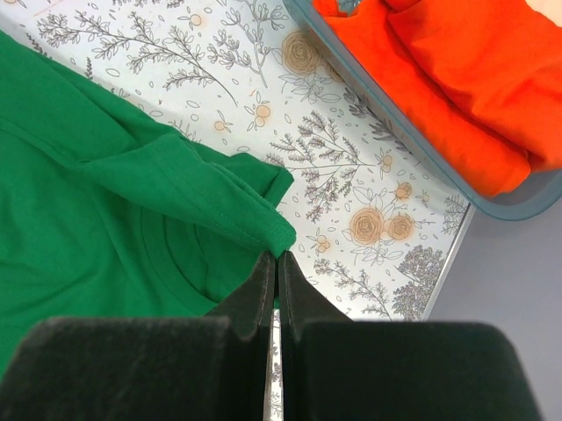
the surface at (539,320) distance from lens:
32 cm
farther from camera (the surface at (371,245) vs the surface at (93,20)):
the surface at (371,245)
the surface at (57,131) z distance from camera:
25 cm
the surface at (93,20) to the surface at (209,42) straight line:
9 cm
the surface at (544,136) distance from lens:
30 cm
the surface at (209,42) depth from viewpoint:
30 cm
the surface at (507,212) distance to camera:
31 cm
distance the surface at (544,136) to the surface at (57,131):
40 cm
